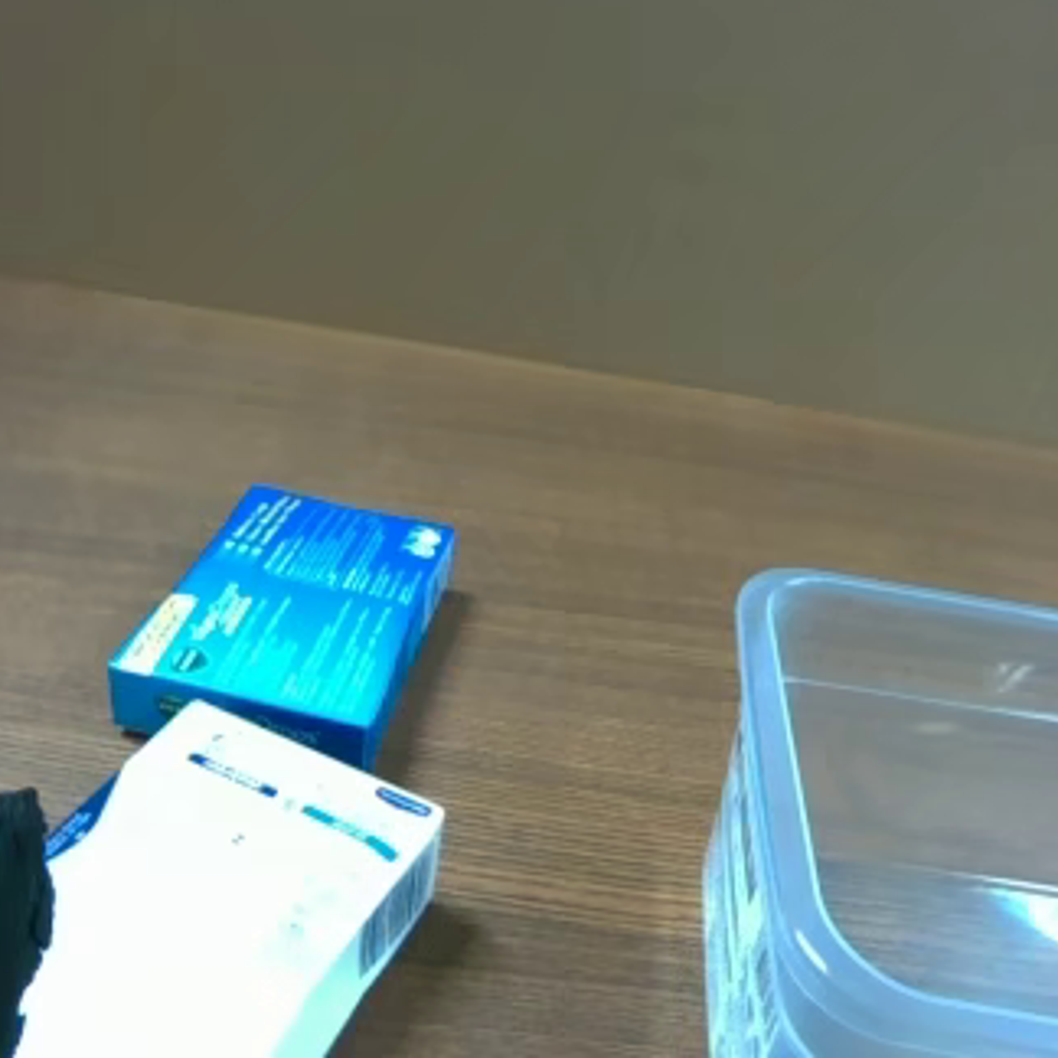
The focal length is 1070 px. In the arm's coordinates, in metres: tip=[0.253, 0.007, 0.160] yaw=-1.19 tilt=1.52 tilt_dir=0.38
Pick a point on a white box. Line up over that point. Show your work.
White box: pixel (246, 883)
Going straight down, the gripper lands: below the image
Offset right in the image: about -0.053 m
Offset up in the image: about 0.098 m
Image right, in the arm's axes = (cos(yaw), sin(yaw)) = (cos(-1.19), sin(-1.19)) = (0.372, -0.928)
Image up, in the arm's axes = (-sin(yaw), cos(yaw)) = (0.928, 0.372)
Move = offset right * image right + offset up * image up = -0.053 * (0.372, -0.928) + 0.098 * (0.928, 0.372) = (0.071, 0.086) m
New position = tip + move = (0.253, 0.007) + (0.071, 0.086) = (0.324, 0.093) m
Length of the move = sqrt(0.071^2 + 0.086^2) = 0.112 m
Lined up to begin with (within 0.02 m)? 0.112 >= 0.02, so no
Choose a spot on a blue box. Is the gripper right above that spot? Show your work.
Blue box: pixel (282, 615)
Going straight down, the gripper lands: below the image
Offset right in the image: about -0.072 m
Offset up in the image: about 0.217 m
Image right, in the arm's axes = (cos(yaw), sin(yaw)) = (cos(-1.19), sin(-1.19)) = (0.372, -0.928)
Image up, in the arm's axes = (-sin(yaw), cos(yaw)) = (0.928, 0.372)
Move = offset right * image right + offset up * image up = -0.072 * (0.372, -0.928) + 0.217 * (0.928, 0.372) = (0.175, 0.148) m
New position = tip + move = (0.253, 0.007) + (0.175, 0.148) = (0.428, 0.155) m
Length of the move = sqrt(0.175^2 + 0.148^2) = 0.229 m
Lined up (within 0.02 m)? 0.229 >= 0.02, so no
